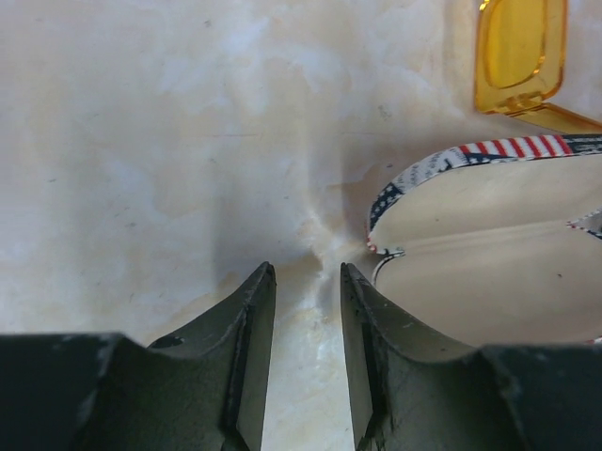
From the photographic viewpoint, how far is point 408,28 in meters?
0.170

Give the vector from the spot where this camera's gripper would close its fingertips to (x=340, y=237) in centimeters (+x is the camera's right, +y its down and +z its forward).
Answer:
(1.4, -1.4, 1.5)

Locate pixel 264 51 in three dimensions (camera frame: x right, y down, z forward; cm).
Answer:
(-1.6, -7.0, 14.7)

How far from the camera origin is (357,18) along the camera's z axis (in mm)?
160

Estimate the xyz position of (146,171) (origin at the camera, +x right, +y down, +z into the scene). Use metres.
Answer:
(-0.059, -0.020, 0.134)

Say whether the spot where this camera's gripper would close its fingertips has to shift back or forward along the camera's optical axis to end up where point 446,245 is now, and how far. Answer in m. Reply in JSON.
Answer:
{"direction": "forward", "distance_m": 0.033}

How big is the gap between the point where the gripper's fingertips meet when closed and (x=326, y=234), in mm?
22

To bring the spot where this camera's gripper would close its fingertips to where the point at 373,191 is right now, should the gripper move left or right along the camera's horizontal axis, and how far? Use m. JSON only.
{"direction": "right", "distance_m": 0.030}

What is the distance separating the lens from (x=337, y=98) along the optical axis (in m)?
0.159

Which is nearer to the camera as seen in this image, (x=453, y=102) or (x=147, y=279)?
(x=147, y=279)

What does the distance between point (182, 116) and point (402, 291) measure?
122 mm

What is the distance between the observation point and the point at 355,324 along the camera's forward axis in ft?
0.326

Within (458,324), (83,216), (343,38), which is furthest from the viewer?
(458,324)

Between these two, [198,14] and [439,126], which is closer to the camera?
[198,14]

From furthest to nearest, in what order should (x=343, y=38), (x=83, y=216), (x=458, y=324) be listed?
(x=458, y=324)
(x=343, y=38)
(x=83, y=216)

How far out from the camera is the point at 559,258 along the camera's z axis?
206mm

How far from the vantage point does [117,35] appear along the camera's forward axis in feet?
0.418

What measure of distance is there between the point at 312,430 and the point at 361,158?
126mm

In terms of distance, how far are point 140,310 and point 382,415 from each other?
103mm

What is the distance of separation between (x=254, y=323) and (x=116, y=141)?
0.282ft

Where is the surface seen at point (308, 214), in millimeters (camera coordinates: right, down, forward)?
(1, -5, 158)

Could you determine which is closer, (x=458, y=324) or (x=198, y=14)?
(x=198, y=14)

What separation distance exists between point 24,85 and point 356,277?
0.417ft

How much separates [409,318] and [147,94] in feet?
0.384

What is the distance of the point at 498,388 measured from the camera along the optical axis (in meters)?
0.032

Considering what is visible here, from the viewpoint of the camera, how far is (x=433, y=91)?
177mm

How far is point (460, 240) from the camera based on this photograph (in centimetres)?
18.6
